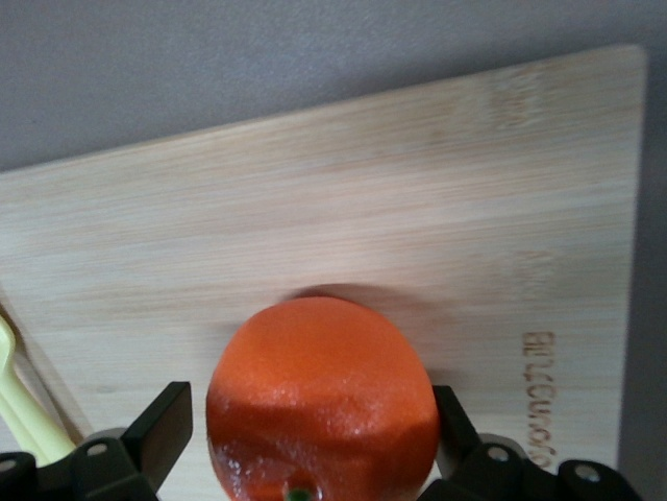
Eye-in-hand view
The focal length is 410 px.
Depth of point x=100, y=99 from the viewer? (in cm)

15.1 centimeters

Depth-wise, which is further back, point x=332, y=76 or point x=62, y=206?

point x=62, y=206

Which is farther from the spot the photo was taken from, point x=599, y=207 or point x=626, y=462?

point x=626, y=462

